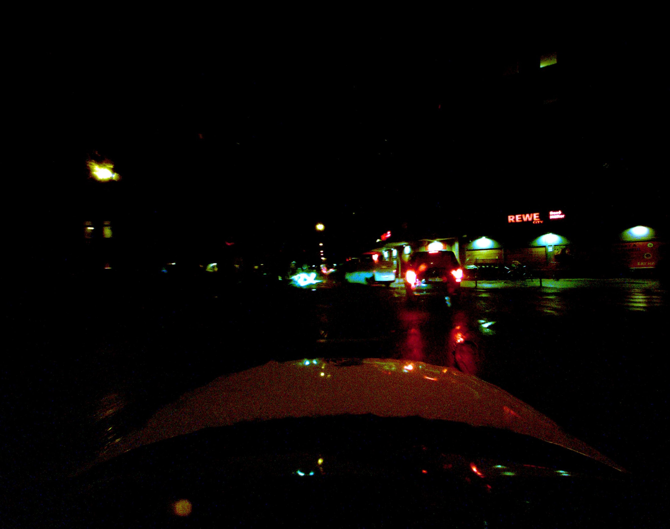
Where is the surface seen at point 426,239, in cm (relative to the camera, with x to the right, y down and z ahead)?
(751, -204, 2156)

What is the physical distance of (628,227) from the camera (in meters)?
16.7

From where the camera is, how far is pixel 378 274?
16970 millimetres

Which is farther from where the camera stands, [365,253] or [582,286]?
[365,253]

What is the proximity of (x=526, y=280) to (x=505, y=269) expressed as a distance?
1811 mm

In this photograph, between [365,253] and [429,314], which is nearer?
[429,314]

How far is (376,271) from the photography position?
16923 millimetres

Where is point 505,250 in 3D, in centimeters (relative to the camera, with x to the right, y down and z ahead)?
(1272, -94, 1922)

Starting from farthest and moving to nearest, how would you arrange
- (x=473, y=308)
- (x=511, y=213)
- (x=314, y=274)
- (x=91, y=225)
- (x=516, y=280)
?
(x=314, y=274) > (x=91, y=225) > (x=511, y=213) > (x=516, y=280) > (x=473, y=308)

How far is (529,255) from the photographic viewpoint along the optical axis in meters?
18.7

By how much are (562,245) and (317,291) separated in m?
18.0

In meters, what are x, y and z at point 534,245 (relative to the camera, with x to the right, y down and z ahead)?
(14.39, -1.27, 18.56)

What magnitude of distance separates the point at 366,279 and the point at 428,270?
8815 mm

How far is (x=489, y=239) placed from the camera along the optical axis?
19.6m

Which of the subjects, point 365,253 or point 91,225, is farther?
point 365,253

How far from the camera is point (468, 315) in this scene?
7126mm

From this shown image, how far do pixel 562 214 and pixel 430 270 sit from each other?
1628 centimetres

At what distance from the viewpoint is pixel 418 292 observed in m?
8.90

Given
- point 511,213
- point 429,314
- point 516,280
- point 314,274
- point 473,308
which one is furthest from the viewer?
point 314,274

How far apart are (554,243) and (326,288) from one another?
16.9 meters

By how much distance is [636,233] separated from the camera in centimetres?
1660

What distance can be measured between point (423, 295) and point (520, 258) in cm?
1333

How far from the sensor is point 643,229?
54.0 ft
